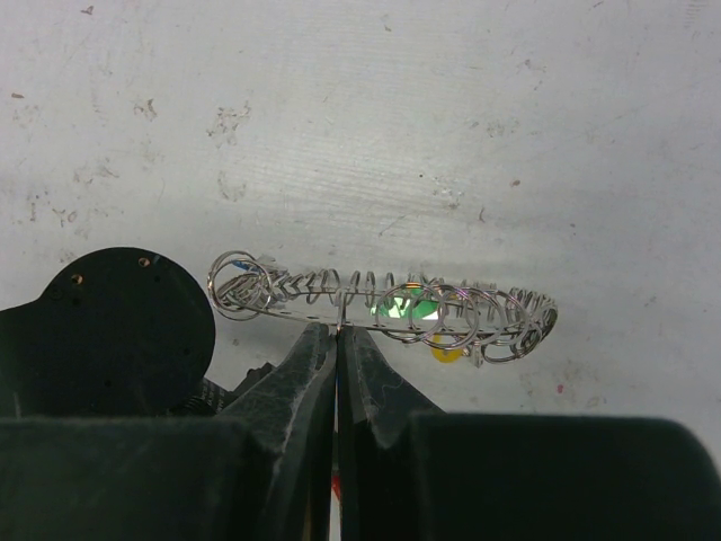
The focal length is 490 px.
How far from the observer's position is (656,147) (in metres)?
0.29

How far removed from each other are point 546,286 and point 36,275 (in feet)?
1.28

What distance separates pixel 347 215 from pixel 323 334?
213 millimetres

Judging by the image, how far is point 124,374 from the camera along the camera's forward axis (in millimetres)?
151

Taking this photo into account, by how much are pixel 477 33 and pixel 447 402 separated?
0.783ft

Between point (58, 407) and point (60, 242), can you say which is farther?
point (60, 242)

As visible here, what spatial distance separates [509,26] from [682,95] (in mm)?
109

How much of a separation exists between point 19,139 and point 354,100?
0.926ft

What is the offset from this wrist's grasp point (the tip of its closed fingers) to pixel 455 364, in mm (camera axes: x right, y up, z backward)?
(69, -43, -172)

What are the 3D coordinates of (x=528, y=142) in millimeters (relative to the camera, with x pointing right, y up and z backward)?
(105, 80, -307)

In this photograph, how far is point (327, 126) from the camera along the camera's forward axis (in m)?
0.33

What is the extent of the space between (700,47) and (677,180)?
77 millimetres

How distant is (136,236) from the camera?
368 millimetres

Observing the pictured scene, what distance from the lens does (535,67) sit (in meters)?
0.30

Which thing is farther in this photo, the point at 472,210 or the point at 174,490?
the point at 472,210

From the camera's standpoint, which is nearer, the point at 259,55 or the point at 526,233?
the point at 526,233

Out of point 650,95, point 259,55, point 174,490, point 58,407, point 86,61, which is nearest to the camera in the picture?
point 174,490

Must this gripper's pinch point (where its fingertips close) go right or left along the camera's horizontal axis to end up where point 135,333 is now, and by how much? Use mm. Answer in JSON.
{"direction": "left", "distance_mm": 64}

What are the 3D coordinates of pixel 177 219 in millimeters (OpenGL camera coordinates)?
(-137, 38, -360)

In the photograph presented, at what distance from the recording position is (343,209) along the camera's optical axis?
0.33m

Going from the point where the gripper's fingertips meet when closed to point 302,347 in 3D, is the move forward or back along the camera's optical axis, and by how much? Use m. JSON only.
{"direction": "back", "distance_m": 0.035}

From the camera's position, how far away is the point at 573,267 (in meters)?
0.30

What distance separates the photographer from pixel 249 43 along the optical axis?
1.128 feet

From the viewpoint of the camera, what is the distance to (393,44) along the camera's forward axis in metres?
0.32

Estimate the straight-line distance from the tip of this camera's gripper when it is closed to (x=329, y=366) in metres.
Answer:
0.05

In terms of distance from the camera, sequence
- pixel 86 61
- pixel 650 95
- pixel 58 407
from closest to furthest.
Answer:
pixel 58 407 < pixel 650 95 < pixel 86 61

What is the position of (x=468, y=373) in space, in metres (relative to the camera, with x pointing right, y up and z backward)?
(0.070, -0.067, -0.320)
